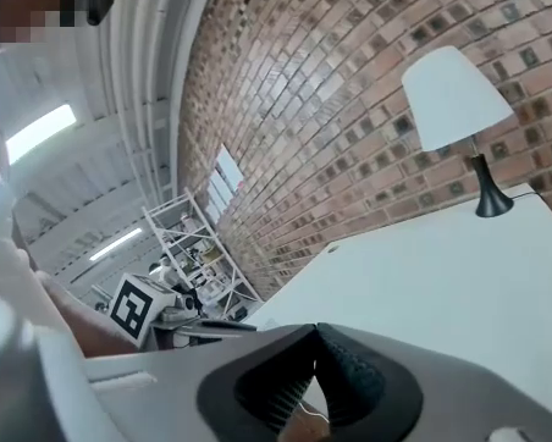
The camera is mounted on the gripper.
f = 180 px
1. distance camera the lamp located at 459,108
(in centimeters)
It's roughly 19.4 centimeters from the lens.
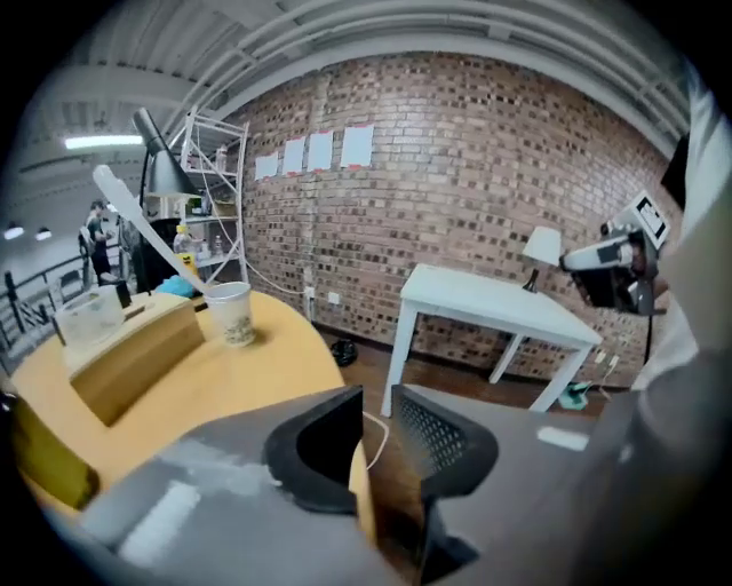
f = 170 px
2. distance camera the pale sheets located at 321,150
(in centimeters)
It's roughly 101.7 centimeters from the lens.
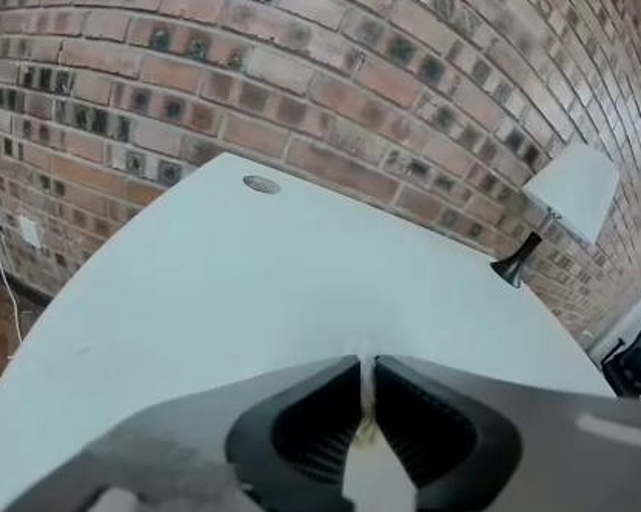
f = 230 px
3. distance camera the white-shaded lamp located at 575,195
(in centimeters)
It's roughly 28.5 centimeters from the lens.
